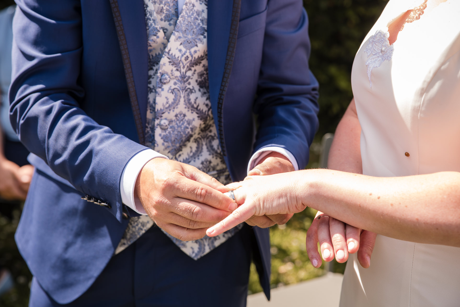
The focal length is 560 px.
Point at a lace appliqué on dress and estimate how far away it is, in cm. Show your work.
Location: (377, 51)
Edge pixels: (370, 87), (383, 31)
Size in the image = sqrt((383 - 370)**2 + (87 - 31)**2) = 57 px
Real size ~ 9.1 cm
Depth = focal length * real size / size in the image = 560 * 9.1 / 57 = 89.4 cm
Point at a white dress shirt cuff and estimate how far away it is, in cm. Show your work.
Location: (133, 176)
Edge pixels: (127, 205), (143, 150)
Size in the image = sqrt((143 - 127)**2 + (205 - 150)**2) = 57 px
Real size ~ 9.0 cm
Depth = focal length * real size / size in the image = 560 * 9.0 / 57 = 88.4 cm
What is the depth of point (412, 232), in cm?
77.1
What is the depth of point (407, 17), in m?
0.880
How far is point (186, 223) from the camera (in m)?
0.859
